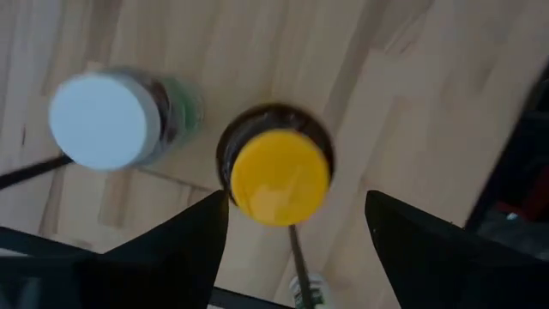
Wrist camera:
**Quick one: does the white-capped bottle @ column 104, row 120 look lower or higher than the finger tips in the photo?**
higher

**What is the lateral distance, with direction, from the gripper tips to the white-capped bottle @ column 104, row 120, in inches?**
3.9 left

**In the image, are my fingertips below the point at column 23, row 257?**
no

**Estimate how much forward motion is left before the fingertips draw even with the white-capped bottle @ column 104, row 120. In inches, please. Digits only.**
1.7

